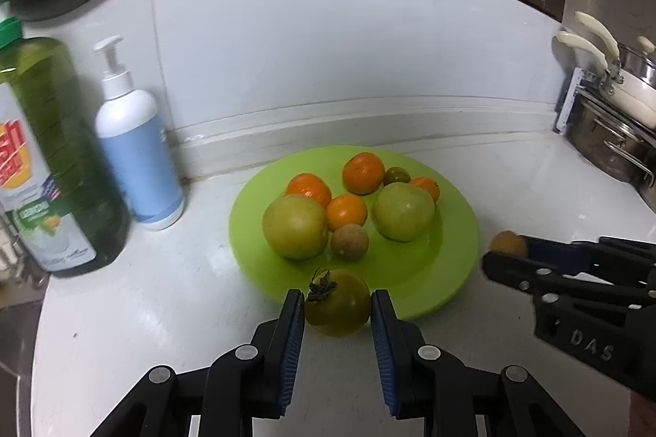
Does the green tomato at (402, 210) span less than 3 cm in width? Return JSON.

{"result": false}

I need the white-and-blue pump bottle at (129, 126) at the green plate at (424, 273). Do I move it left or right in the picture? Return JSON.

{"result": "right"}

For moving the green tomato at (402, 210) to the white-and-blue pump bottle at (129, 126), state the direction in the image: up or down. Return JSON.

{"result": "up"}

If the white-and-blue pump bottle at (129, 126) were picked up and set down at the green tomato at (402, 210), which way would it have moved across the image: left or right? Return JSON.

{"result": "right"}

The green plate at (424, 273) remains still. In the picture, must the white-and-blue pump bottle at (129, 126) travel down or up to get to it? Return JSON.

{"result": "down"}

